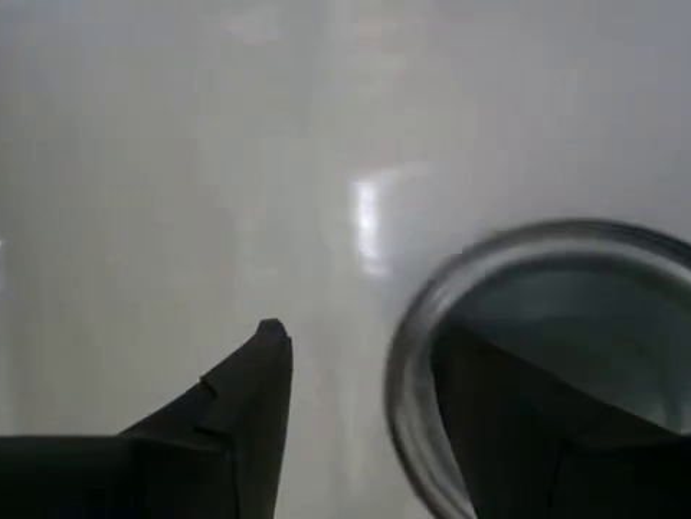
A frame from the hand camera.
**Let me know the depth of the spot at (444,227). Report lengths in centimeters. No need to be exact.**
18 cm

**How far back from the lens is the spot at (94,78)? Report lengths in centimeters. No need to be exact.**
23 cm

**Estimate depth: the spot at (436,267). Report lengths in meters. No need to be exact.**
0.18 m

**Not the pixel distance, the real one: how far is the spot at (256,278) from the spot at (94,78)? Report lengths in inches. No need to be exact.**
5 in

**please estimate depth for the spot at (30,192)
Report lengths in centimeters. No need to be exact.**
25 cm

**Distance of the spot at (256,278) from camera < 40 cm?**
yes

